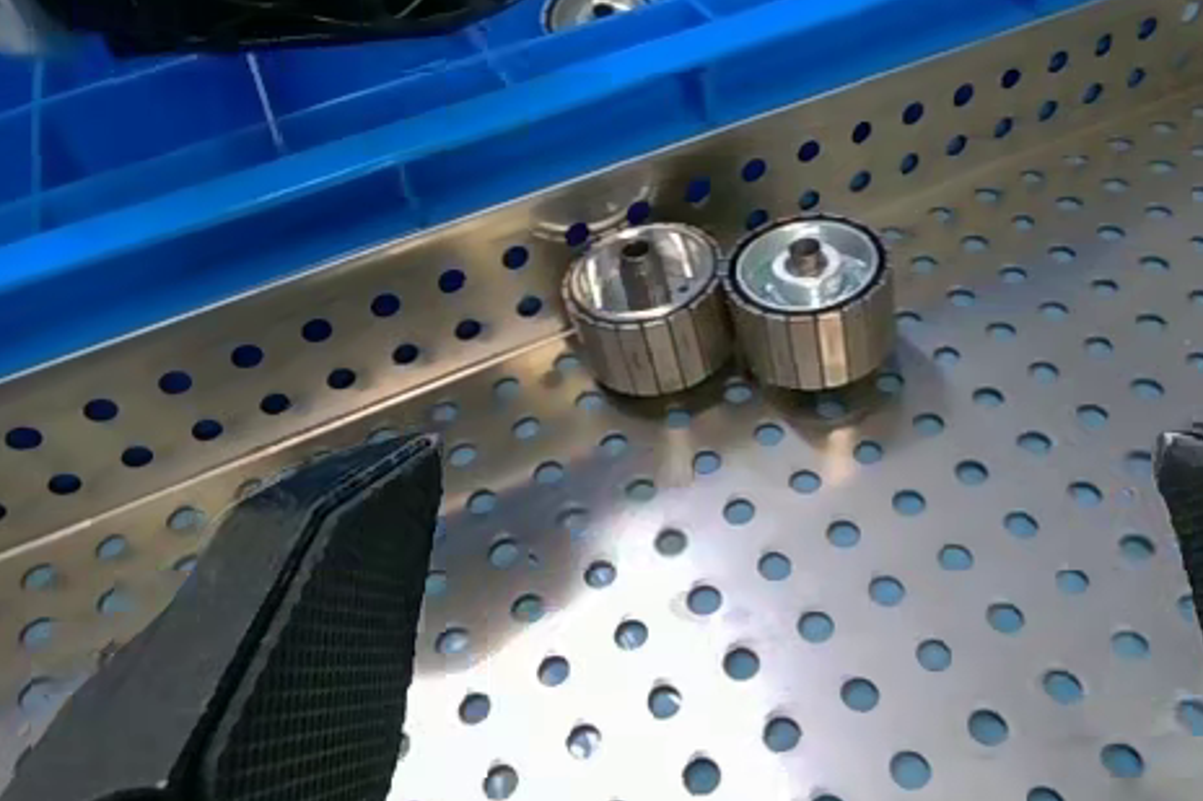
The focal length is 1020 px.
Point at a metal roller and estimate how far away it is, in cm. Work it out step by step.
Pixel: (807, 283)
Edge pixels: (735, 319), (893, 288)
Span in pixels = √((893 − 735)² + (319 − 288)²) = 161 px
Actual span ≈ 3.3 cm
Distance = focal length × actual span / span in pixels = 1020 × 3.3 / 161 = 20.9 cm
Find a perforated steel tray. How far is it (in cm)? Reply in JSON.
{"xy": [836, 685], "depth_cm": 17.6}
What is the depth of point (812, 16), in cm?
22.9
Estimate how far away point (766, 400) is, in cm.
22.7
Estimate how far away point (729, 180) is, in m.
0.245
